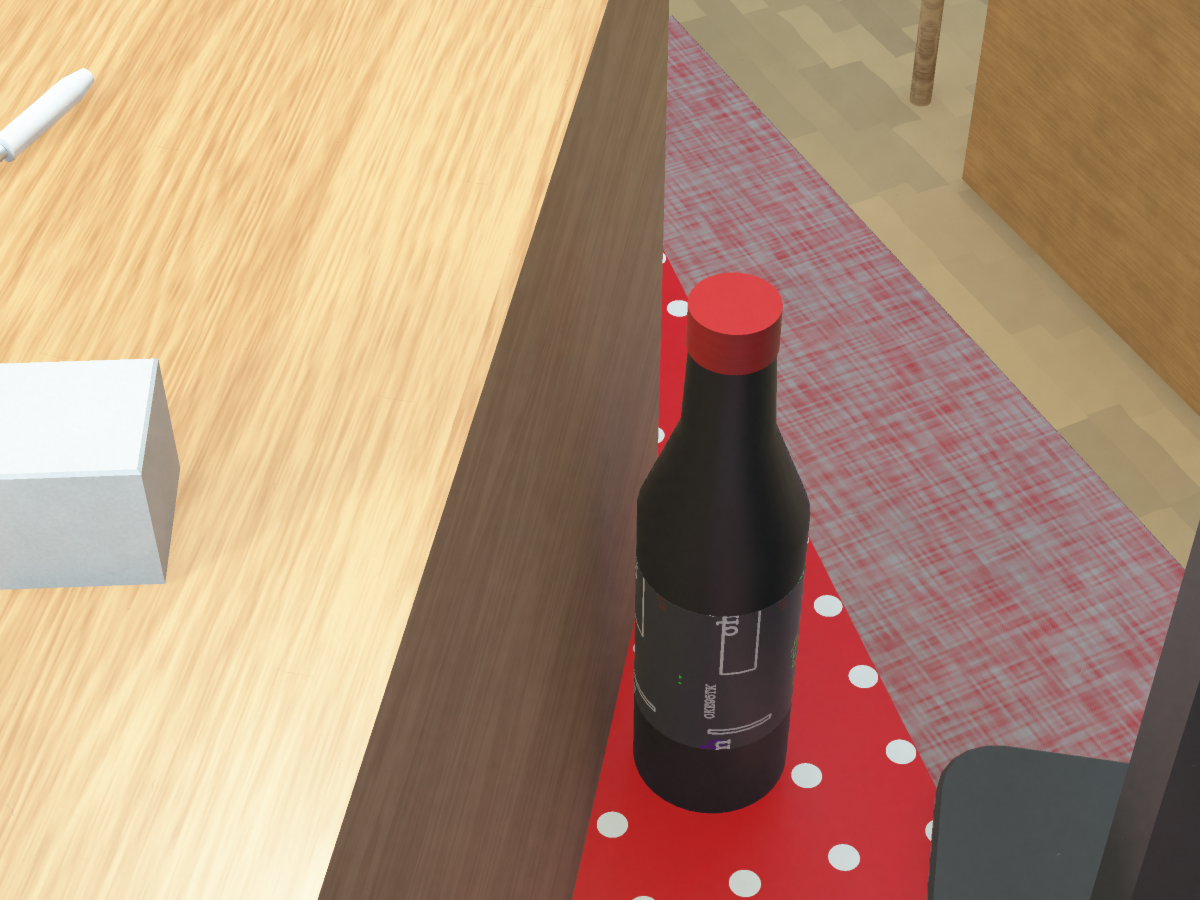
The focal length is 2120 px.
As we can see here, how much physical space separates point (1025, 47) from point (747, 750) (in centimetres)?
175.7

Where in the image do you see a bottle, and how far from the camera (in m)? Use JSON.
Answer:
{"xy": [720, 565], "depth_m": 0.710}

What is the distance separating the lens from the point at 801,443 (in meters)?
0.953

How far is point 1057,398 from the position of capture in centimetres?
233.8

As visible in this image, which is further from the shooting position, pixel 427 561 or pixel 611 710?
pixel 611 710

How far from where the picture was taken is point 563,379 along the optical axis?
1.965 ft

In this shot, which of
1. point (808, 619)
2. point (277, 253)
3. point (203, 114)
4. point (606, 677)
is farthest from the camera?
point (808, 619)

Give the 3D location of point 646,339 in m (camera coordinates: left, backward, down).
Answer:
(-0.017, -0.790, -0.041)

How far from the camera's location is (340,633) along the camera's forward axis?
429mm

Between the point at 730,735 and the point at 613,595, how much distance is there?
0.221 ft

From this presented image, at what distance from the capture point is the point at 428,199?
529mm

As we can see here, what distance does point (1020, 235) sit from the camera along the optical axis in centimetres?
252.9

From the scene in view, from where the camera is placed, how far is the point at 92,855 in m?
0.391

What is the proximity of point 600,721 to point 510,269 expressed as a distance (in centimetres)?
32.5

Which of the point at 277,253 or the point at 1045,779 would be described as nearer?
the point at 277,253

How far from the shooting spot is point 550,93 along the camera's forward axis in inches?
22.09

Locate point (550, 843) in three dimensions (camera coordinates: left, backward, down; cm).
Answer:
(1.6, -69.9, 13.0)

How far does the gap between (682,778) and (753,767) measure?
0.089 feet
